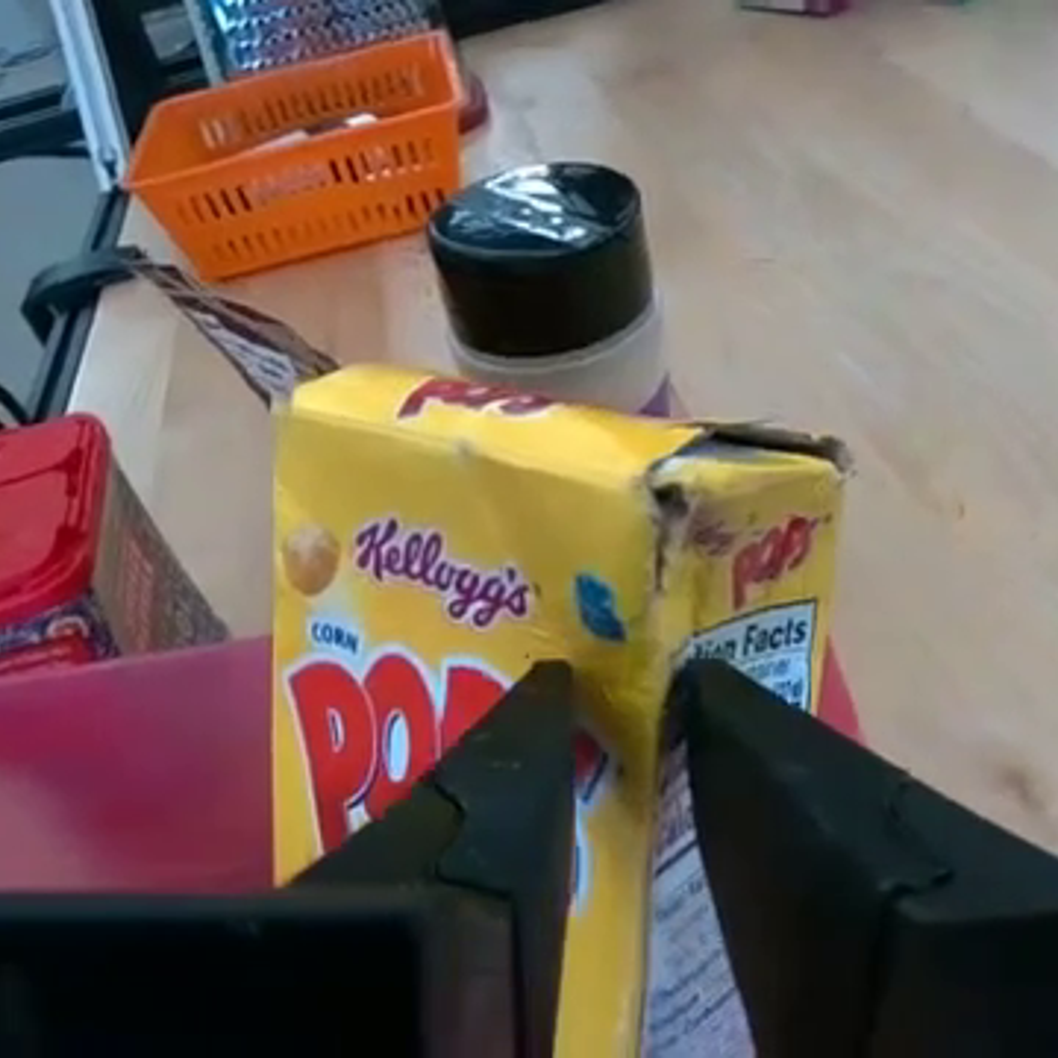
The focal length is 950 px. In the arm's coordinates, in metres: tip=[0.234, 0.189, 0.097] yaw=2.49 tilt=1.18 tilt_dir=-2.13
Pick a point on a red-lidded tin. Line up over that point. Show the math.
Red-lidded tin: at (4, 545)
Spot straight below the gripper: (625, 696)
Offset right in the picture ≈ -0.129 m
Offset up in the picture ≈ 0.075 m
Picture right, in the arm's axes = (cos(yaw), sin(yaw)) = (cos(2.49), sin(2.49)) = (-0.795, 0.606)
Picture up, in the arm's axes = (-sin(yaw), cos(yaw)) = (-0.606, -0.795)
Move = offset right * picture right + offset up * picture up = -0.129 * (-0.795, 0.606) + 0.075 * (-0.606, -0.795) = (0.057, -0.138) m
Target = tip + move = (0.234, 0.189) + (0.057, -0.138) = (0.291, 0.051) m
Distance to move = sqrt(0.057^2 + (-0.138)^2) = 0.149 m
Lined up before moving (within 0.02 m)? 0.149 >= 0.02, so no
